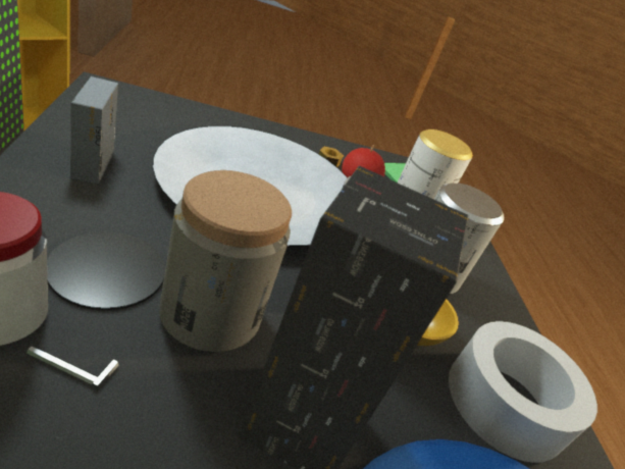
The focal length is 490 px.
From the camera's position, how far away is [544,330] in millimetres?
1748

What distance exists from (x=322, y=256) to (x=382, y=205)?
4.6 centimetres

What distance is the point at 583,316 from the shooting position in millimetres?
1897

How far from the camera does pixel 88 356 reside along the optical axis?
36.6 centimetres

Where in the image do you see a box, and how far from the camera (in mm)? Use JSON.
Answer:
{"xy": [93, 129], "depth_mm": 494}

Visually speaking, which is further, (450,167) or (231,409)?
(450,167)

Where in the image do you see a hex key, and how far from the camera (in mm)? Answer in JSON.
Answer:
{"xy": [74, 370], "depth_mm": 349}

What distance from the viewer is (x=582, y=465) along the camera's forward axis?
1.384 feet

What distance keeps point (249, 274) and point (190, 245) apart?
4.6 centimetres

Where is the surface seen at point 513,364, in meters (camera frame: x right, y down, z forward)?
(0.197, 0.128, 0.476)

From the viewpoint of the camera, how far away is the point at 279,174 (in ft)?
2.153

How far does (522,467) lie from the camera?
381 mm

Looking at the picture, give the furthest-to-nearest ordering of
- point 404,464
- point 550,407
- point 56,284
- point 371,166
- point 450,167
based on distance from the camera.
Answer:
1. point 371,166
2. point 450,167
3. point 550,407
4. point 56,284
5. point 404,464

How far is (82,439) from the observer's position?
31.8 cm

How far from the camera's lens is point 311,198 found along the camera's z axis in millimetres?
632

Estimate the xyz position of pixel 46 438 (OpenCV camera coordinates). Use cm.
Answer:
(-17.0, 13.0, 31.2)

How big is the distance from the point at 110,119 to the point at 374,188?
1.226ft

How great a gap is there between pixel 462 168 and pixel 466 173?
217.4 cm
